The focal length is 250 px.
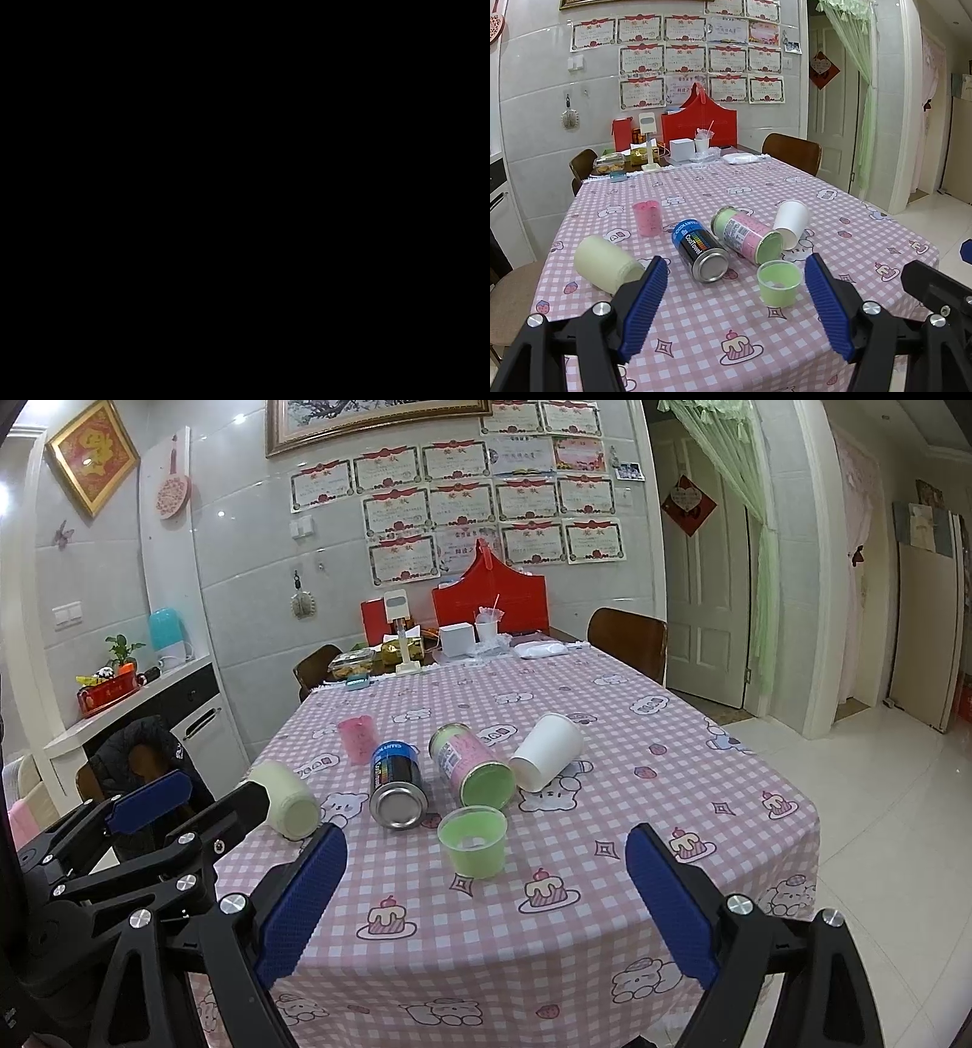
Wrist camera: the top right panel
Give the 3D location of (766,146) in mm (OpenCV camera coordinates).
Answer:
(199, -275, 1355)

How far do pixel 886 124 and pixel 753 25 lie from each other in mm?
1542

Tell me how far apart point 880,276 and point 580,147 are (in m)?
1.518

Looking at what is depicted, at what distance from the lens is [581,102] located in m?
1.164

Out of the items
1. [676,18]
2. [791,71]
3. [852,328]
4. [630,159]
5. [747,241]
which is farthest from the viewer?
[791,71]

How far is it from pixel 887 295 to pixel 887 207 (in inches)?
89.82

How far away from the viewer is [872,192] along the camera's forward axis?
229.7 cm

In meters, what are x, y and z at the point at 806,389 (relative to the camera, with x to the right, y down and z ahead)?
(0.110, 0.288, 0.271)

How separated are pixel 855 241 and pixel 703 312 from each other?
34.4 centimetres

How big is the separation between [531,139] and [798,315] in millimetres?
1597

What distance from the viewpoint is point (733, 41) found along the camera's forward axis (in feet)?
4.502

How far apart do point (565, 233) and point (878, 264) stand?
0.682m

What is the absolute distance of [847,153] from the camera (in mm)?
2360

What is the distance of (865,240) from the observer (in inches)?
18.50

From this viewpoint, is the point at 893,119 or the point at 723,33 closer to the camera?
the point at 723,33

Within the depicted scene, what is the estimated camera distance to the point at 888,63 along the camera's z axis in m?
1.734

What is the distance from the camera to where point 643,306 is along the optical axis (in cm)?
8.5

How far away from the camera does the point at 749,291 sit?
356mm

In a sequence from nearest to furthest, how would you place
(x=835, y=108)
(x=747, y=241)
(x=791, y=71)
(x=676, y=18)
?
(x=747, y=241)
(x=676, y=18)
(x=791, y=71)
(x=835, y=108)

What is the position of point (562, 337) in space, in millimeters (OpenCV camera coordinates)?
(-61, 51, 62)

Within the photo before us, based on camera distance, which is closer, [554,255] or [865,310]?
[865,310]

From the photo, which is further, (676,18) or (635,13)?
(676,18)

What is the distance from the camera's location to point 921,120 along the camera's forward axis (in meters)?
1.890
